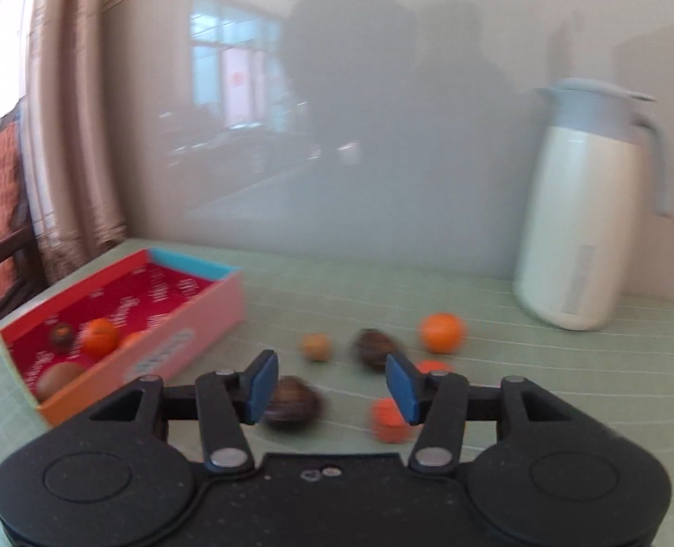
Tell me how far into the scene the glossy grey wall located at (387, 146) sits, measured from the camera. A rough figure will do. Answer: Around 18 in
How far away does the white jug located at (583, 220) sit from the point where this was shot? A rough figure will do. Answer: Around 11 in
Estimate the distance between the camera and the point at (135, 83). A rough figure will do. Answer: Around 21 in
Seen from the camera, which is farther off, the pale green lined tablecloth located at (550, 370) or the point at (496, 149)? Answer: The point at (496, 149)
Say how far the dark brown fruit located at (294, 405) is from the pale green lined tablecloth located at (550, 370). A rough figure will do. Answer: Around 10 in
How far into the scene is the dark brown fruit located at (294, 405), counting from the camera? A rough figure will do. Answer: Around 9 in
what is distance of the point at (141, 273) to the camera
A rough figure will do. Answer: Around 16 in
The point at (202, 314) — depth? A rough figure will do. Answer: Around 12 in
